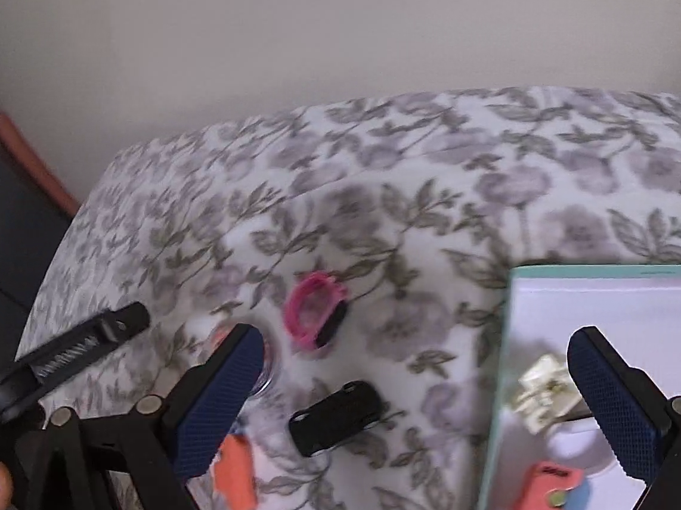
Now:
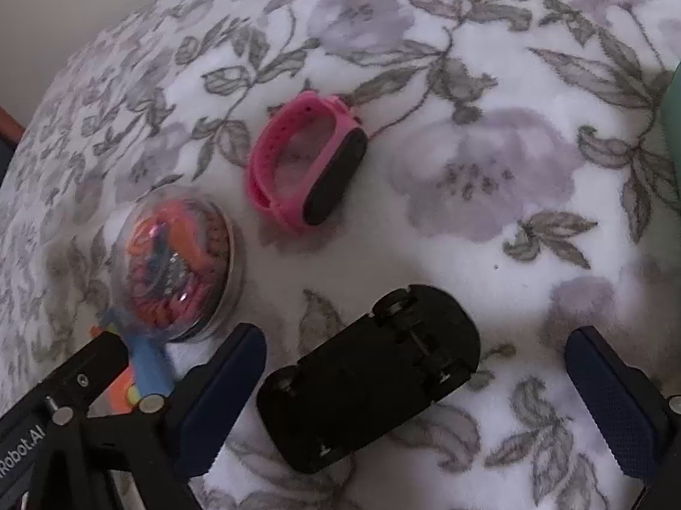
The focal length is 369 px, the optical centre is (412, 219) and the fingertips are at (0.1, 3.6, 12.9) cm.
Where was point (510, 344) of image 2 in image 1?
[405, 410]
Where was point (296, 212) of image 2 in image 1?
[311, 341]
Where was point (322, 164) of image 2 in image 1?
[325, 319]
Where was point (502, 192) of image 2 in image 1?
[411, 338]
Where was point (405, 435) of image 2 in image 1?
[353, 448]
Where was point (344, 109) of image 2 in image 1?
[338, 286]
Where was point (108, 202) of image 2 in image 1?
[185, 306]
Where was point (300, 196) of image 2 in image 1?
[313, 333]
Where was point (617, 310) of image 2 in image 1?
[461, 400]
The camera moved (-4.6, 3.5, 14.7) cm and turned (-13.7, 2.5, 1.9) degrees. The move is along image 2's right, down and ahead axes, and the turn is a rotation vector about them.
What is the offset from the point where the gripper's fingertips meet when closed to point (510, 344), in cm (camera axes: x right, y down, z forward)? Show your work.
In image 1: (405, 410)
Lens distortion: too large to triangulate
Depth by eye ~ 11.6 cm
Right of the camera ~ 3.3 cm
Down from the camera ~ 4.2 cm
Offset = (right, down, depth) - fingertips = (3.3, 4.2, 11.6) - (0.1, 3.6, 12.9) = (3.2, 0.6, -1.3) cm
Between the fingers? maybe
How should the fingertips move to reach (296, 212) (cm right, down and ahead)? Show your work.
In image 1: (311, 341)
Lens distortion: too large to triangulate
Depth by eye ~ 13.4 cm
Right of the camera ~ -4.4 cm
Down from the camera ~ -0.3 cm
Offset = (right, down, depth) - fingertips = (-4.4, -0.3, 13.4) - (0.1, 3.6, 12.9) = (-4.5, -3.9, 0.5) cm
Between the fingers? no
